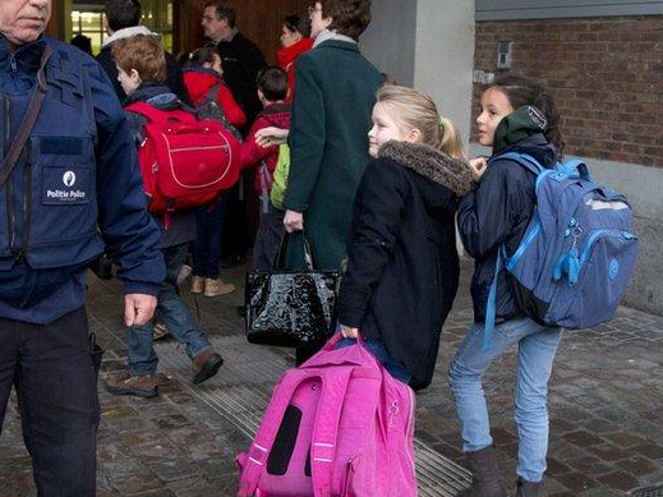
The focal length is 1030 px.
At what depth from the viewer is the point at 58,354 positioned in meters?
3.00

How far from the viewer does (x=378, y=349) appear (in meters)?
3.58

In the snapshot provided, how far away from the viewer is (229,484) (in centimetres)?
424

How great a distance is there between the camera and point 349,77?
14.9ft

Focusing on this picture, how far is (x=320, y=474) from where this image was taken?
331 centimetres

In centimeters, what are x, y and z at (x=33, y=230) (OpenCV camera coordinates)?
(-78, -5, 280)

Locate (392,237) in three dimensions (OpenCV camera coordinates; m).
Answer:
(0.21, -0.04, 3.49)

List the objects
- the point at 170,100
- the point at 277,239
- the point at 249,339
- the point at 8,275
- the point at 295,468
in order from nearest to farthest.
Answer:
the point at 8,275
the point at 295,468
the point at 249,339
the point at 170,100
the point at 277,239

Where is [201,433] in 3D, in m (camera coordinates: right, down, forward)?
(-0.59, 0.84, 4.77)

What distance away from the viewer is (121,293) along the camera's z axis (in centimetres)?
729

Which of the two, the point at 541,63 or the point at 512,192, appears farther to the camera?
the point at 541,63

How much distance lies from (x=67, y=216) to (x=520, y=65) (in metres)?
5.91

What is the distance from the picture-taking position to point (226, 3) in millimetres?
8085

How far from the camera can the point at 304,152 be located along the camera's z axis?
14.8 feet

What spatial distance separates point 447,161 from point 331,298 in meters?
0.76

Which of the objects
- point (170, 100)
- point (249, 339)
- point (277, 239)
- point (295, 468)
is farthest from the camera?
point (277, 239)

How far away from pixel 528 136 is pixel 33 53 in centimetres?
171

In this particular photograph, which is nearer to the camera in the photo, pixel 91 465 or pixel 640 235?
pixel 91 465

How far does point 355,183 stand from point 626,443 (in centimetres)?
175

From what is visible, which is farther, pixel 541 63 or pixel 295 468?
pixel 541 63

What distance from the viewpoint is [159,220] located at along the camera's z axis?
5.24 meters

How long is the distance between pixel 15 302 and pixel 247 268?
5448 mm

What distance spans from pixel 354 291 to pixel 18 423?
6.77ft
